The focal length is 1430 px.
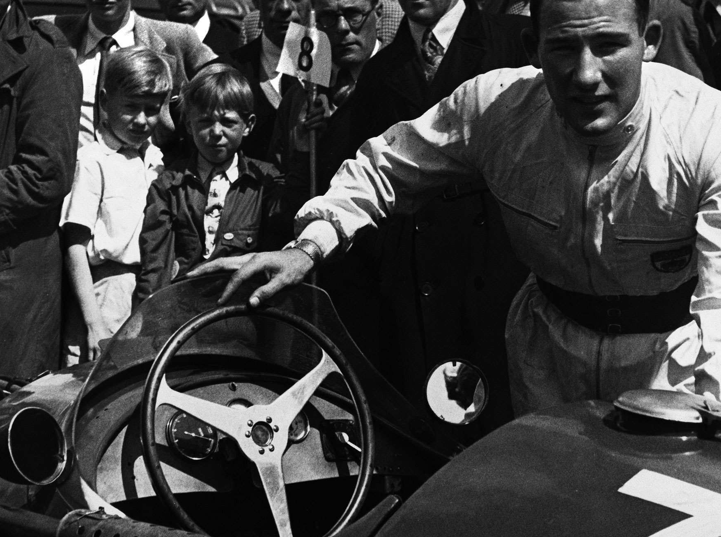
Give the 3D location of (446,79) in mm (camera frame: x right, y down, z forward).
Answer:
(277, -608, 4598)

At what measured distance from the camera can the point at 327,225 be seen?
3321 millimetres

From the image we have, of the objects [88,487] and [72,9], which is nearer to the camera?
[88,487]

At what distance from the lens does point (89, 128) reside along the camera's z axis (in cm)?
572

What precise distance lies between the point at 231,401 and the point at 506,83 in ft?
3.30

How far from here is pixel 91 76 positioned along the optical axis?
6.02 meters

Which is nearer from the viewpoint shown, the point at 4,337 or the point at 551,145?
the point at 551,145

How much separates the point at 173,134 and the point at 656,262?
2789 millimetres

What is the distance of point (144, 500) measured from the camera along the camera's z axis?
9.77 feet

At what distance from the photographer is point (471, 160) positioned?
347 cm

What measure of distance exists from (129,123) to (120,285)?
592 millimetres

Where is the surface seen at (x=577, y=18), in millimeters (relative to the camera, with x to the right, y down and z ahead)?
(449, -515, 2943)

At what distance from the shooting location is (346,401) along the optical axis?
3.19 m

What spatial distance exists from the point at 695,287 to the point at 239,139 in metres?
2.24

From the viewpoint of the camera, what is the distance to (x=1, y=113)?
5136mm

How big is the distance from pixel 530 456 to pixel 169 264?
8.73ft

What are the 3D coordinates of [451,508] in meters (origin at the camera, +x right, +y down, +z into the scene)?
(0.16, 0.41, 2.46)

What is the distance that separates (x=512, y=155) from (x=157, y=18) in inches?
251

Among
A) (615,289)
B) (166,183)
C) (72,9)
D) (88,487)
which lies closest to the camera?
(88,487)

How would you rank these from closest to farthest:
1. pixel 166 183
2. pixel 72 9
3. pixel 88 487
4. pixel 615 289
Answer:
pixel 88 487 → pixel 615 289 → pixel 166 183 → pixel 72 9

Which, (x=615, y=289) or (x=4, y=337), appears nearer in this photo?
(x=615, y=289)

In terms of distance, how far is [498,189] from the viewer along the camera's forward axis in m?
3.42

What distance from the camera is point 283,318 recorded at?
3.08 meters
